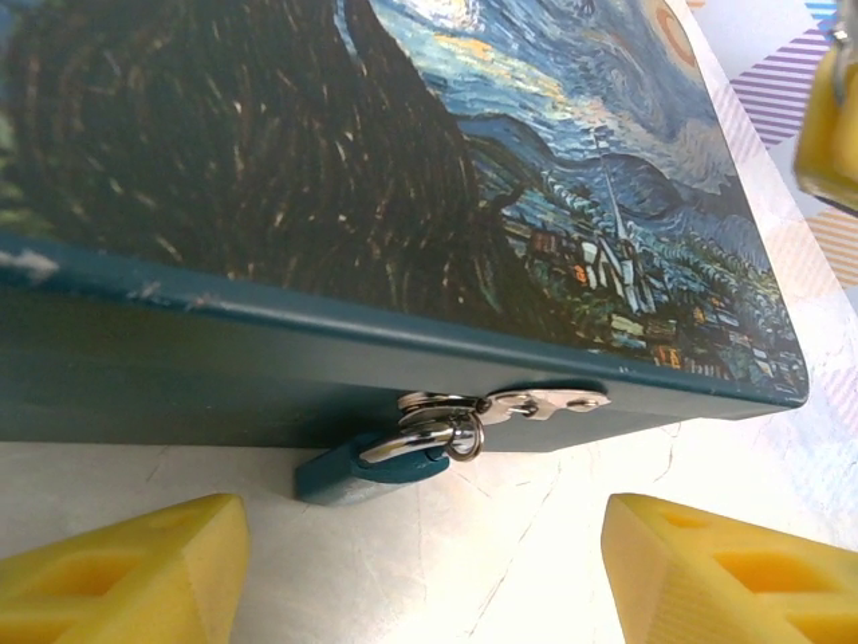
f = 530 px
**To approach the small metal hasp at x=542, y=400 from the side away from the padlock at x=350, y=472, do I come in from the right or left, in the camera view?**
right

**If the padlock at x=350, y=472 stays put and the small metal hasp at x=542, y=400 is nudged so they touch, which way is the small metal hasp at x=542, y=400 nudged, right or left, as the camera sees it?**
left

